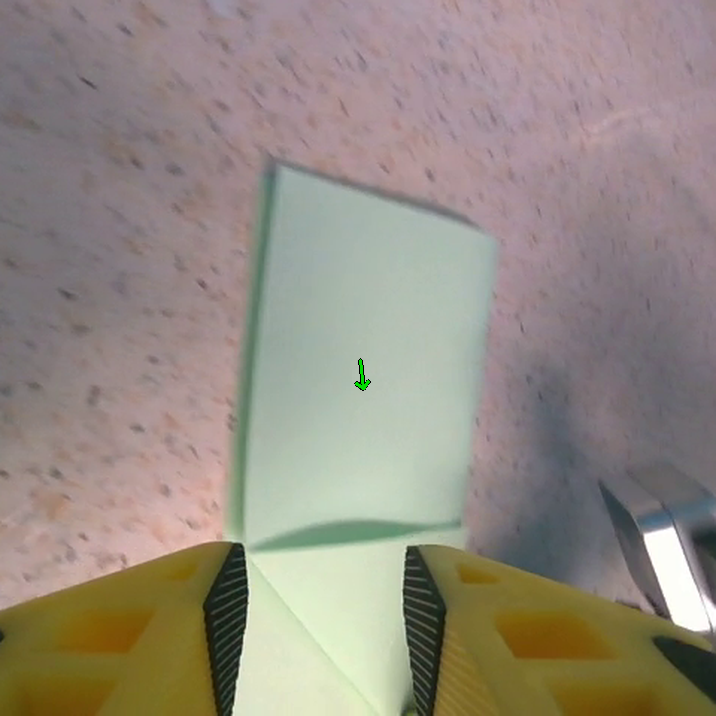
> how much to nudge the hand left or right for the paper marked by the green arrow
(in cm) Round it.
right 1
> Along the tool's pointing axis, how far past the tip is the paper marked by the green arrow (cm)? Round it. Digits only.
8
